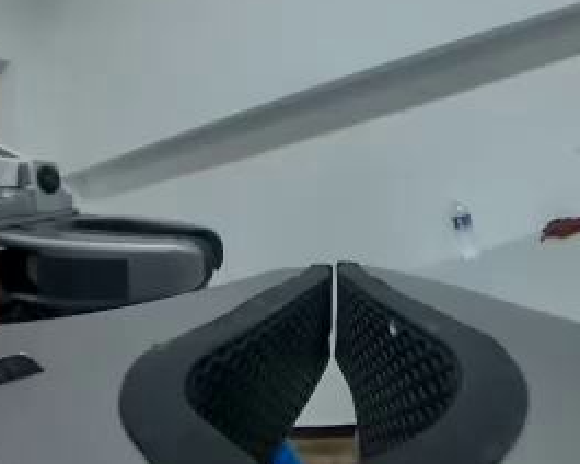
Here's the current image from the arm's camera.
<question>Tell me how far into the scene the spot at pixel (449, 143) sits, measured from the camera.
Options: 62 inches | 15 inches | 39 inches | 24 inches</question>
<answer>39 inches</answer>
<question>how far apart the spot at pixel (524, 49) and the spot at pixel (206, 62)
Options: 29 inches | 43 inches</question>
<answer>43 inches</answer>
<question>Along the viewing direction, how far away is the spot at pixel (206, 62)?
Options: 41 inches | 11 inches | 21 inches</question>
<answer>41 inches</answer>
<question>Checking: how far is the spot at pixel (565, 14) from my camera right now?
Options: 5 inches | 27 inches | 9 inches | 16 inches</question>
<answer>27 inches</answer>
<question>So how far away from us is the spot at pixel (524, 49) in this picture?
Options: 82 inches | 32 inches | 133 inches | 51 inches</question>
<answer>32 inches</answer>
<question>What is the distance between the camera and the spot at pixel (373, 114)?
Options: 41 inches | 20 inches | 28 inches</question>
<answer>41 inches</answer>
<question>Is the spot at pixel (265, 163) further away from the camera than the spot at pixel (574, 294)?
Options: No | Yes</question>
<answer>Yes</answer>
